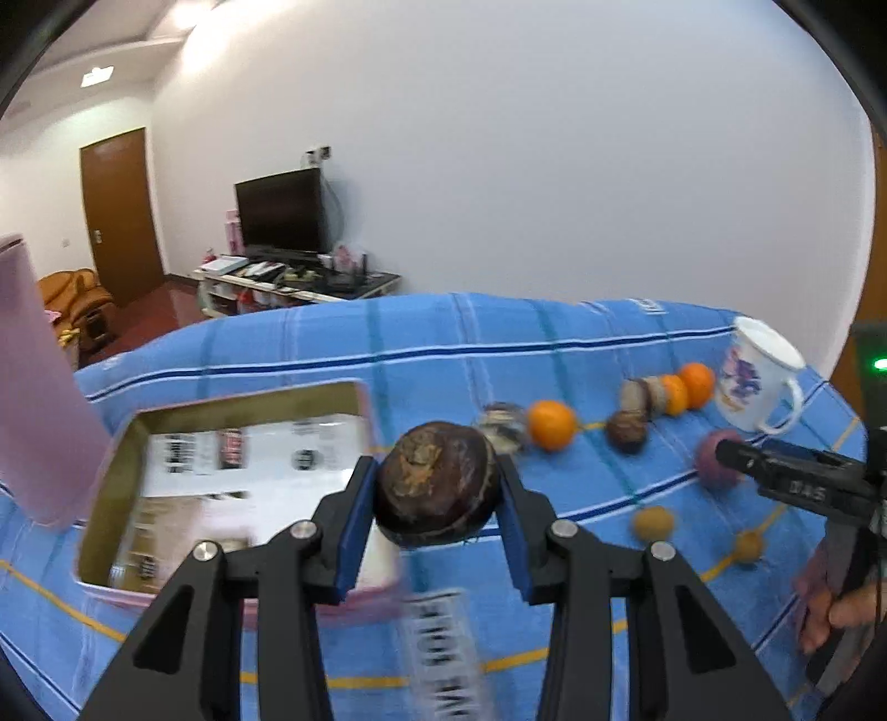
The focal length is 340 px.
**How wide does the hand have to open to take the dark brown round fruit at [436, 480]? In cm, please. Number only.**
3.8

**Is the dark brown round fruit at [436, 480] farther from the camera than the blue checked cloth at [433, 344], or is it the other way around?**
blue checked cloth

